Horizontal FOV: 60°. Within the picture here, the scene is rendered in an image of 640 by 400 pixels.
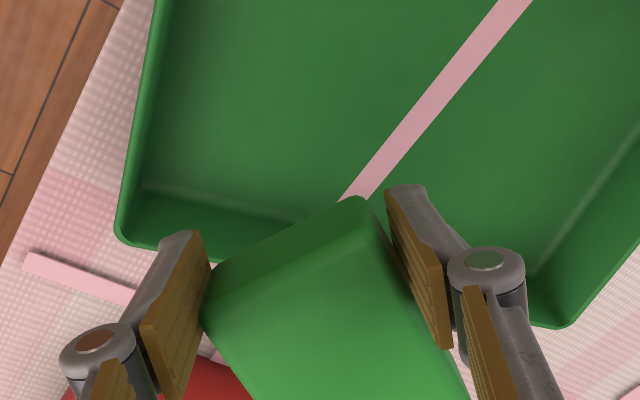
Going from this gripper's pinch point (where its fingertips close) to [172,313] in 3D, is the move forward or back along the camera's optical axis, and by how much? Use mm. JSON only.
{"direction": "back", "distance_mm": 28}

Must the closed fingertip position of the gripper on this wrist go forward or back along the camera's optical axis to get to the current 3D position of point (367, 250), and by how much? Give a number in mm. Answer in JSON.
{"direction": "back", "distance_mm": 18}

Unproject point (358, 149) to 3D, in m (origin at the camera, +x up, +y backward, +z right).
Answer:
(0.027, -0.294, 0.021)

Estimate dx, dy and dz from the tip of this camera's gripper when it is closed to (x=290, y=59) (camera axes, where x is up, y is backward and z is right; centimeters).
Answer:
(8.7, -9.2, -0.7)

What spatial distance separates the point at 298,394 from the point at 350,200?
0.062 meters

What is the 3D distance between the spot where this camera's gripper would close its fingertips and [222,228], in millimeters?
126

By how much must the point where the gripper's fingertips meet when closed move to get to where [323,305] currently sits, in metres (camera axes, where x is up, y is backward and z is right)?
(-0.010, 0.013, 0.008)

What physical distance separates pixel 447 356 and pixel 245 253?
72mm

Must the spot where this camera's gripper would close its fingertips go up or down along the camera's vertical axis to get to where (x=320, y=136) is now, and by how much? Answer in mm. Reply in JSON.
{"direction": "up", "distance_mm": 53}

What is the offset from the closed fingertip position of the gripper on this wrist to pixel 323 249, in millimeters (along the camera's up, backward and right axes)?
(6, 16, 8)

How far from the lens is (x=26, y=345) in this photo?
0.359 metres

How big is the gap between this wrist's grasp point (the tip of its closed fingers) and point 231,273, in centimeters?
2.1

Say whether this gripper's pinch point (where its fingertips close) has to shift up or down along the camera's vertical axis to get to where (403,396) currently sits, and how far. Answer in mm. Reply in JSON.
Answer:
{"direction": "down", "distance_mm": 41}

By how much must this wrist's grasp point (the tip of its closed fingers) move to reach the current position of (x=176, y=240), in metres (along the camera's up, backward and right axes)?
(0.007, -0.004, -0.039)

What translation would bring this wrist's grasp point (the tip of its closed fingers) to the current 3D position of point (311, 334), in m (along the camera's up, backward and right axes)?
(-0.019, 0.010, 0.004)

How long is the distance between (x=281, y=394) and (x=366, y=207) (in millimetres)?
63

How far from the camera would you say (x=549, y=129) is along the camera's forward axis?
29.8 centimetres

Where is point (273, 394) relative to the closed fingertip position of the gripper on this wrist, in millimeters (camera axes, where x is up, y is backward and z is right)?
(-39, 3, -8)

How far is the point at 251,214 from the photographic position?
1.008 ft

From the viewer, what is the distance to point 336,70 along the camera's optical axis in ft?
0.879
